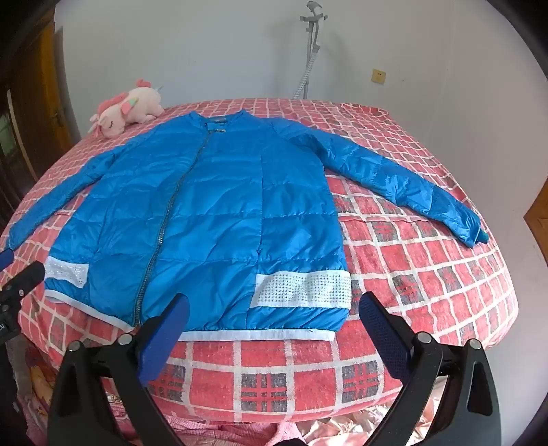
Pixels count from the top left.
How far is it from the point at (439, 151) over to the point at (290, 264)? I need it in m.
It comes to 1.756 metres.

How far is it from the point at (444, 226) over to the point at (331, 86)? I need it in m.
It comes to 1.132 metres.

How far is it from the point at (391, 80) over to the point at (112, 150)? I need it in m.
It comes to 1.480 metres.

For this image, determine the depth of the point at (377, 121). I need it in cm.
I'd estimate 66.6 centimetres.

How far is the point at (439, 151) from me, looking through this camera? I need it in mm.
That's 1187 millimetres.

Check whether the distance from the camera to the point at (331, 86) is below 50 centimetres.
no

